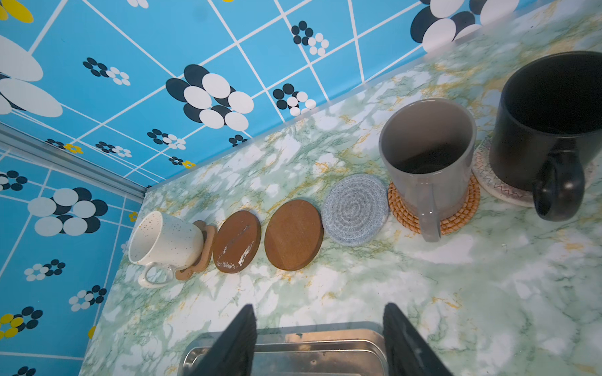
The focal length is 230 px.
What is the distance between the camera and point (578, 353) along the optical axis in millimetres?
170

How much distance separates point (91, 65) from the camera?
465 mm

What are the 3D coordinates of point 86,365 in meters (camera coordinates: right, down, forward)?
(-0.464, 0.363, 0.536)

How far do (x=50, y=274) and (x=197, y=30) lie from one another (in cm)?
65.8

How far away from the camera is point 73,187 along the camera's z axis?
2.243 feet

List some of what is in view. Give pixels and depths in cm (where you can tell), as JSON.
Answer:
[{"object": "white patterned coaster", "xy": [498, 190], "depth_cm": 24.1}, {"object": "paw coaster", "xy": [206, 249], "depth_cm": 47.1}, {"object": "rattan coaster", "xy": [456, 218], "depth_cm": 25.4}, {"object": "grey cup", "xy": [428, 151]}, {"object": "black cup", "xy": [564, 119], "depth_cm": 20.7}]

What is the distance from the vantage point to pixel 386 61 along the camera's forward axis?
1.403ft

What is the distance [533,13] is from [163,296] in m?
0.80

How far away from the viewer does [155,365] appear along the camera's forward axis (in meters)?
0.42

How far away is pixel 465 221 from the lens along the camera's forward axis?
0.25 meters

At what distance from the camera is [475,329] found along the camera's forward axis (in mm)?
212

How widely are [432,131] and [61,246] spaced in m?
0.88

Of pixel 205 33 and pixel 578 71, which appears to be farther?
pixel 205 33

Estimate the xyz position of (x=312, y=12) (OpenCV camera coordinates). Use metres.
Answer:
(0.020, -0.274, 0.373)

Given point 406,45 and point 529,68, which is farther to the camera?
point 406,45

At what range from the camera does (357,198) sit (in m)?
0.33

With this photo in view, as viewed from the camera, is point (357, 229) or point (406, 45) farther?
point (406, 45)

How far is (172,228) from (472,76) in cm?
54.8
